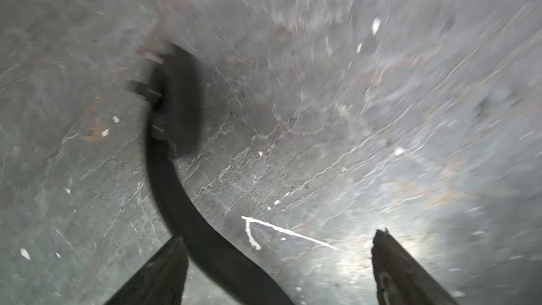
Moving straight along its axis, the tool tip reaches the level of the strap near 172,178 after 81 mm.
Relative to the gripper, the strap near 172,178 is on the left.
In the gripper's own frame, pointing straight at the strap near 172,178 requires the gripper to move down.
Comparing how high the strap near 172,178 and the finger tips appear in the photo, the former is higher.
